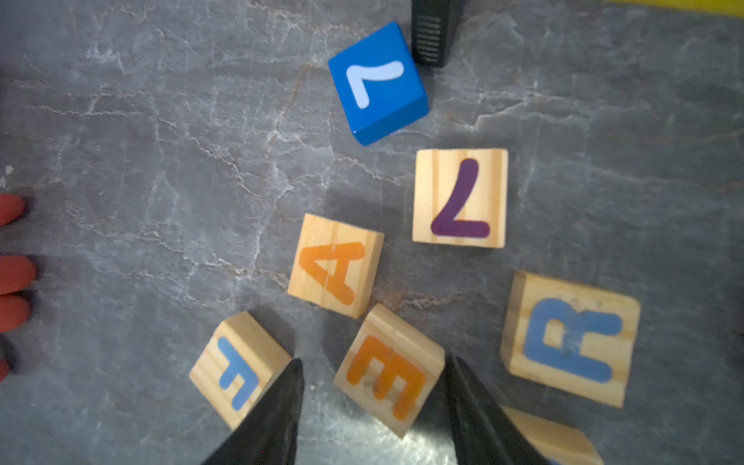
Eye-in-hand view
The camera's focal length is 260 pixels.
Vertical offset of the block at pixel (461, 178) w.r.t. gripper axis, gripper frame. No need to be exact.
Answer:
Up by 0.06 m
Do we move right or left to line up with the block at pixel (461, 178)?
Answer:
Right
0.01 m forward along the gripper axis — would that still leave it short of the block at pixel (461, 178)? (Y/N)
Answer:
Y
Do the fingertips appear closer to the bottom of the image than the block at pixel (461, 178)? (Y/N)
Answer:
Y
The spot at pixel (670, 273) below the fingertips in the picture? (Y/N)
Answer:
N
